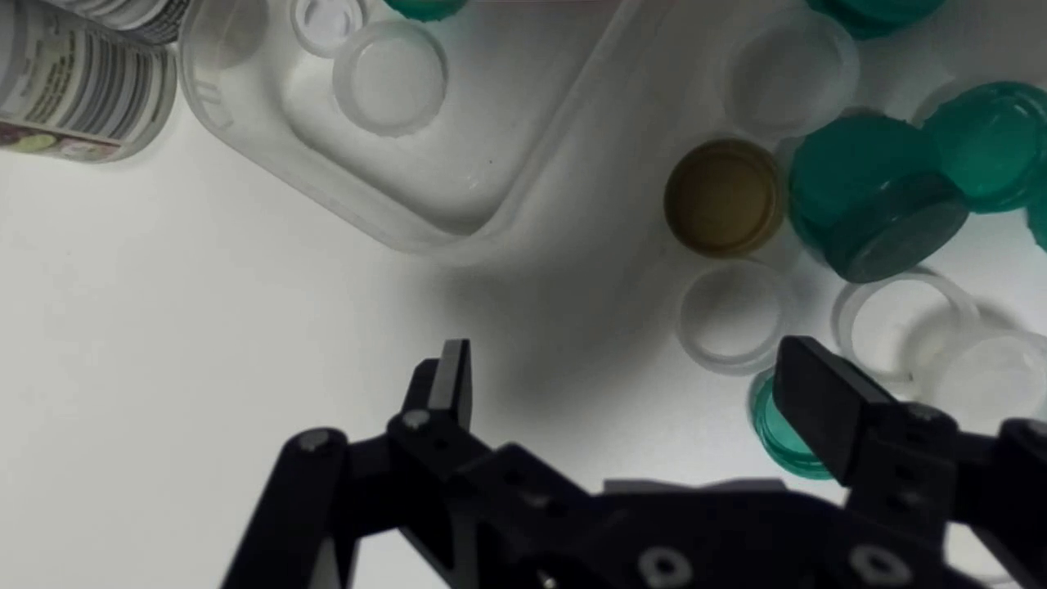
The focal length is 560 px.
1. open gripper how much for the brown cap at pixel (x=724, y=197)?
Options: 1.1 cm | 7.5 cm | 2.0 cm | 3.9 cm
3.9 cm
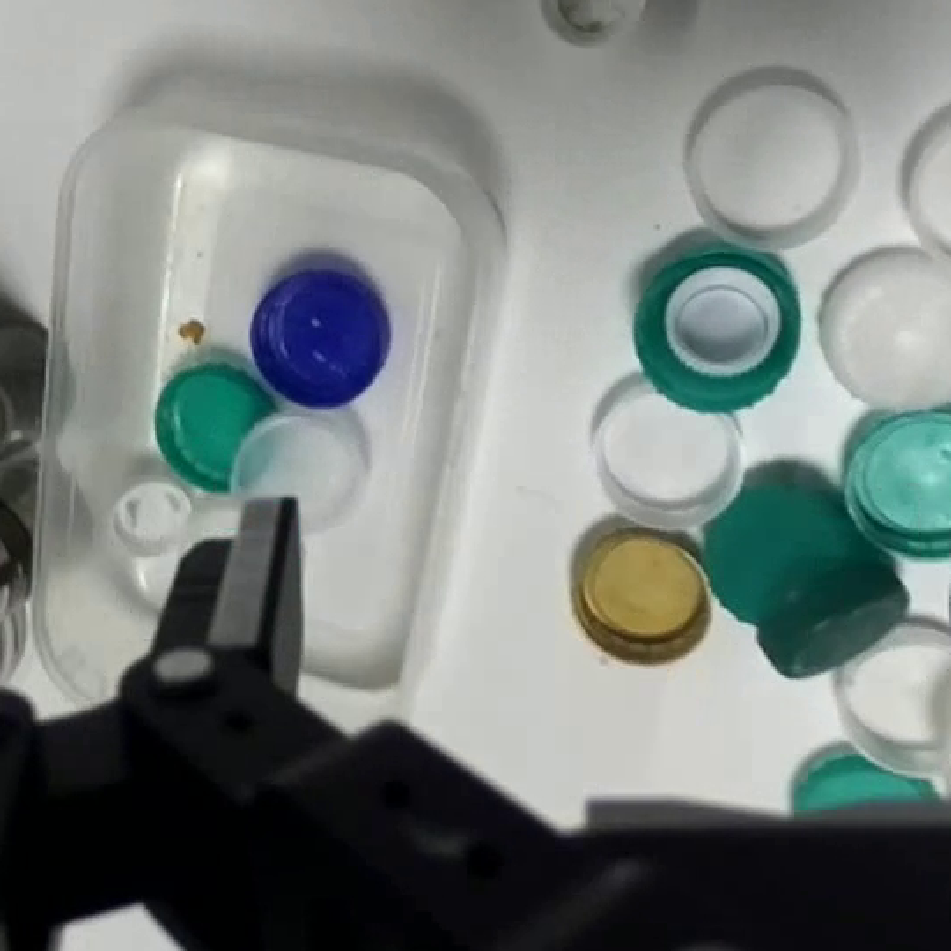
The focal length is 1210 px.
2. open gripper how much for the gold cap at pixel (x=643, y=592)?
Options: 4.0 cm | 1.8 cm | 8.7 cm
4.0 cm
